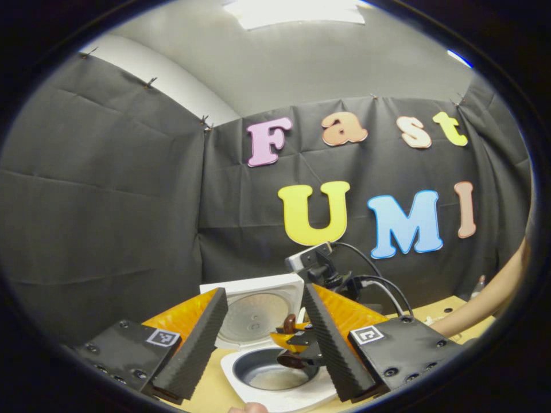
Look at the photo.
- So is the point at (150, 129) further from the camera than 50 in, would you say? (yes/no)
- no
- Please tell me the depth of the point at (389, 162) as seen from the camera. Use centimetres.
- 76.8 cm
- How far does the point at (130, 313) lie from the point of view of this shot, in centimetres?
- 47.6 cm
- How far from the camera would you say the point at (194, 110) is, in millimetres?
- 1683 mm
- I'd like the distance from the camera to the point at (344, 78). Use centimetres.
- 174.2 cm
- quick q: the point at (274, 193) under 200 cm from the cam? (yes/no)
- yes
